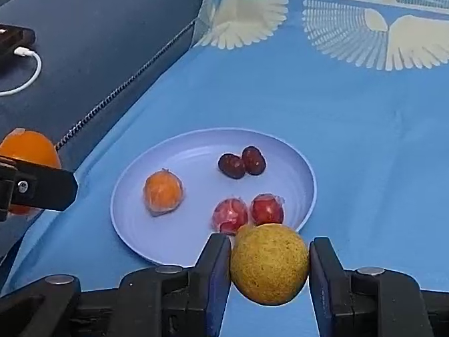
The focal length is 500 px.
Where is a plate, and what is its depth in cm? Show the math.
Position in the image: (169, 239)
Edges: (113, 224), (306, 160)
Apparent size = √((306 - 113)² + (224 - 160)²) = 203 px
Real size ≈ 20.4 cm
Depth = focal length × real size / apparent size = 500 × 20.4 / 203 = 50.2 cm
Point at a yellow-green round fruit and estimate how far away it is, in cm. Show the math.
Position in the image: (269, 260)
Edges: (269, 223), (269, 305)
Apparent size = 305 - 223 = 82 px
Real size ≈ 2.3 cm
Depth = focal length × real size / apparent size = 500 × 2.3 / 82 = 14.0 cm
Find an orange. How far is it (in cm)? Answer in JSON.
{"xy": [28, 145], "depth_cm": 21.4}
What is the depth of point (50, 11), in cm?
57.0
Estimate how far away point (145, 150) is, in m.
0.57
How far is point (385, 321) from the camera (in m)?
0.08
